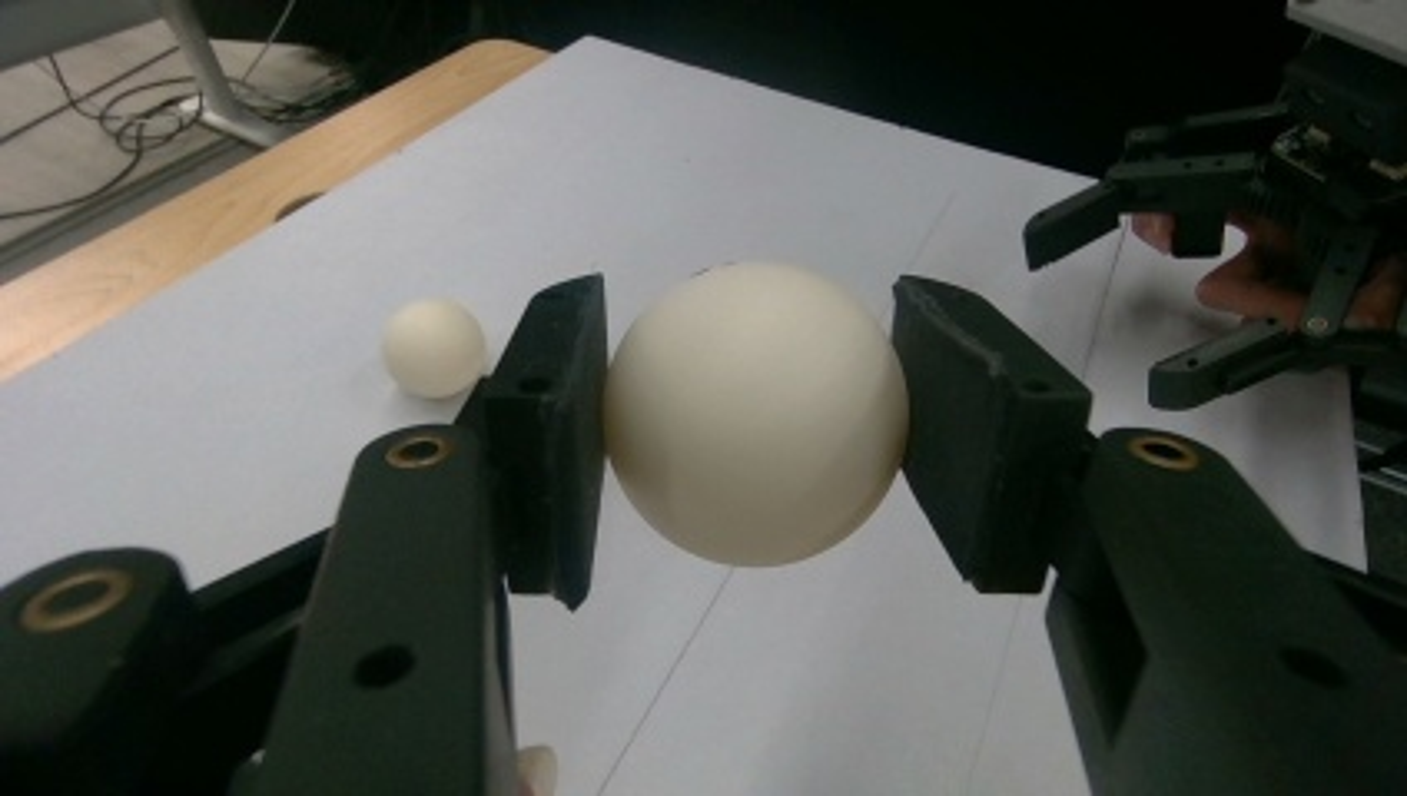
1. what depth is the white ball near (433, 339) at
[1] 0.276 metres [2] 0.778 metres [3] 0.463 metres [4] 0.165 metres
[1] 0.276 metres
2. How wide is the white ball near (433, 339) where the fingers would close on it?
[1] 0.067 metres [2] 0.219 metres [3] 0.121 metres [4] 0.037 metres
[4] 0.037 metres
